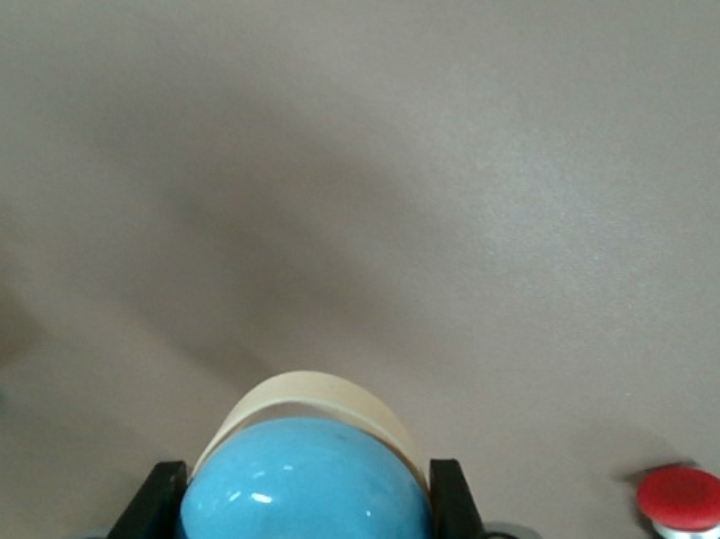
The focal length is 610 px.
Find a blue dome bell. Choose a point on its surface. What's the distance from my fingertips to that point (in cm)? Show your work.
Where the fingertips would meet: pixel (306, 486), depth ≈ 16.4 cm
Blue dome bell: pixel (307, 512), depth ≈ 12.2 cm
Forward = object depth - fingertip depth = 12.2 - 16.4 = -4.2 cm
Right of the fingertips ≈ 0.3 cm
Down from the fingertips ≈ -1.0 cm
Distance = sqrt(forward^2 + right^2 + down^2) = sqrt((-4.2)^2 + 0.3^2 + (-1.0)^2) = 4.3 cm
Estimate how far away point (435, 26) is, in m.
0.263
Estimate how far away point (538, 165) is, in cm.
26.9
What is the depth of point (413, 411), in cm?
29.0
